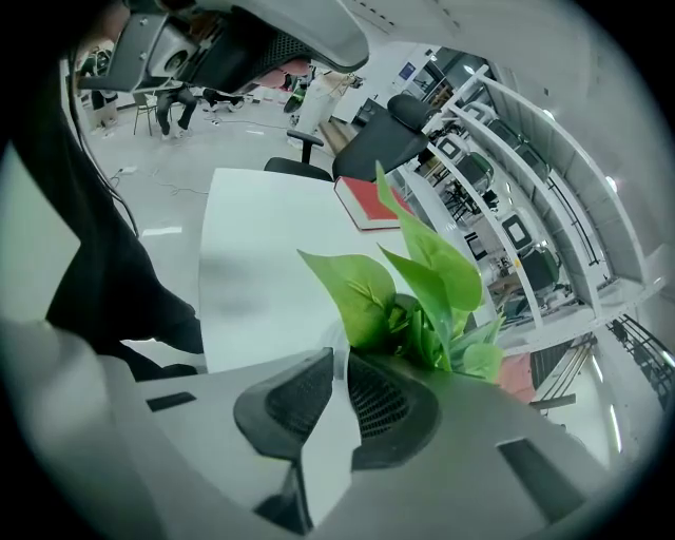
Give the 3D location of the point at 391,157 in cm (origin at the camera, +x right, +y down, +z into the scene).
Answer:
(24.3, -53.4, 63.8)

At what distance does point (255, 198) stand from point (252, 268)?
174 millimetres

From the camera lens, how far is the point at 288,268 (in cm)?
28.8

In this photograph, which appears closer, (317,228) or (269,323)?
(269,323)

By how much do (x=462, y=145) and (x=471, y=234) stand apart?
2037mm

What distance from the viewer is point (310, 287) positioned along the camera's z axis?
292 mm

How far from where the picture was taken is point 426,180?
5.810 feet

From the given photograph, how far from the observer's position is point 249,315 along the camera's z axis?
0.22 metres

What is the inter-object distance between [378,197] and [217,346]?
526 mm

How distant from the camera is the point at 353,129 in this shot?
315.1cm

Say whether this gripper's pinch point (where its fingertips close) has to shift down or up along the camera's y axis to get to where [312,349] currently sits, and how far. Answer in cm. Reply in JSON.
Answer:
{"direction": "down", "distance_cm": 7.7}

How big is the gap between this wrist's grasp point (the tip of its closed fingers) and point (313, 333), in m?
0.16

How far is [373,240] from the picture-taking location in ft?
1.44

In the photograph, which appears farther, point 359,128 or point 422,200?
point 359,128

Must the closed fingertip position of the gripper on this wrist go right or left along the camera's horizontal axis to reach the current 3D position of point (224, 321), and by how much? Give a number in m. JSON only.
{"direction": "left", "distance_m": 0.166}

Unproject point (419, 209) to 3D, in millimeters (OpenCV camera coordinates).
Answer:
(1090, -849, 1982)

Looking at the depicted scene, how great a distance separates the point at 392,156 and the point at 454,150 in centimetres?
109.2

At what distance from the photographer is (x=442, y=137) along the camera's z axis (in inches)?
44.47

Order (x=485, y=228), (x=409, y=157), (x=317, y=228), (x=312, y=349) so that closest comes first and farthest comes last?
(x=312, y=349)
(x=317, y=228)
(x=409, y=157)
(x=485, y=228)

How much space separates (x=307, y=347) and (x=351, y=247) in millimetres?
247

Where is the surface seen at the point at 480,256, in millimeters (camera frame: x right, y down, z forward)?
(2581, -258, 2364)

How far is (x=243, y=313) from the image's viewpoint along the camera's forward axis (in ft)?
0.72

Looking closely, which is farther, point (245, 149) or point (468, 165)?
point (245, 149)

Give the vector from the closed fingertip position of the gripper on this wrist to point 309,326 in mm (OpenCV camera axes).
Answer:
(-45, 42, 153)

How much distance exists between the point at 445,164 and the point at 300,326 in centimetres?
160.7

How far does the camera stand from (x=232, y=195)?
0.956ft

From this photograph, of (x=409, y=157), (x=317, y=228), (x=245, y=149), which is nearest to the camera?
(x=317, y=228)
